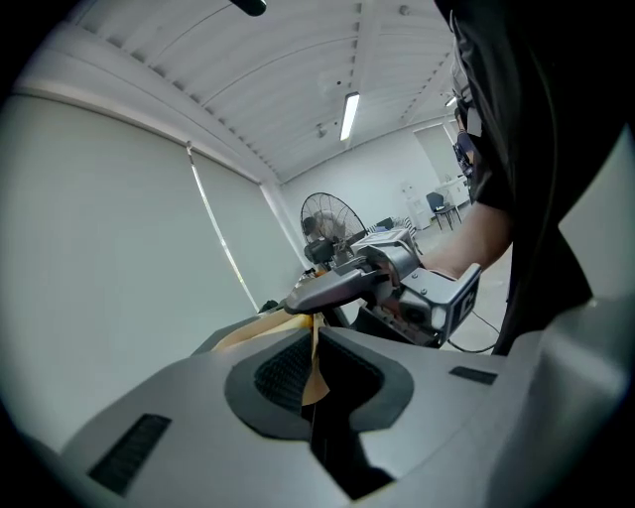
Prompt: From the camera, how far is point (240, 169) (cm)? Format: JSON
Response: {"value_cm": 183.7}

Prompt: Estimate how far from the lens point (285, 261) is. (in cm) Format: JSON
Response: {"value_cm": 220.0}

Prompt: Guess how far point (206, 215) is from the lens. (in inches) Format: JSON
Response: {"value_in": 40.9}

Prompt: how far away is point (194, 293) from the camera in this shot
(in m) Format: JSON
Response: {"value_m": 0.702}

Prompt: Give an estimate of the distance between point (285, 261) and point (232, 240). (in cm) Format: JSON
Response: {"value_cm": 102.6}

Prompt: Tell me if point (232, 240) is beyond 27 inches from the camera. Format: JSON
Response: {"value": true}

